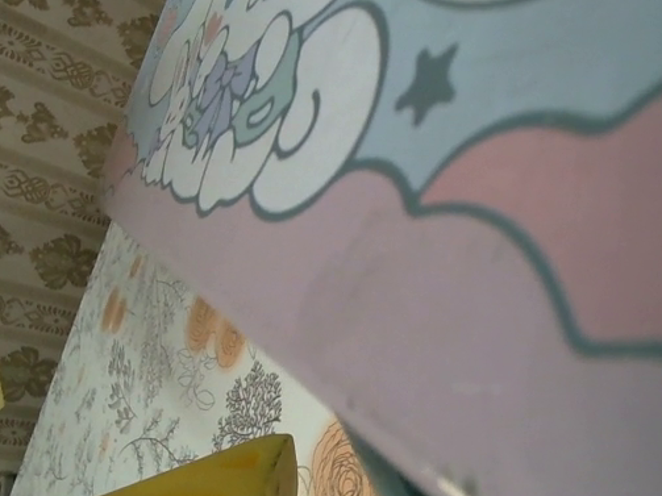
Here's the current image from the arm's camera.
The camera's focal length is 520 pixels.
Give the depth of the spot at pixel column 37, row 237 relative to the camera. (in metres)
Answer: 0.618 metres.
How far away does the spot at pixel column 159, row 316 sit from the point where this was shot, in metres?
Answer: 0.323 metres.
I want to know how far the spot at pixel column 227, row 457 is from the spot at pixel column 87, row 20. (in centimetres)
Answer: 65.8 centimetres.
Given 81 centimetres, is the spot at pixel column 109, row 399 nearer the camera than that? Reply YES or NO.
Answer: YES.
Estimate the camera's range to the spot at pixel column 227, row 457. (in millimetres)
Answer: 81 millimetres.
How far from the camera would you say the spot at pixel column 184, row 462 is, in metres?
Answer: 0.227 metres.
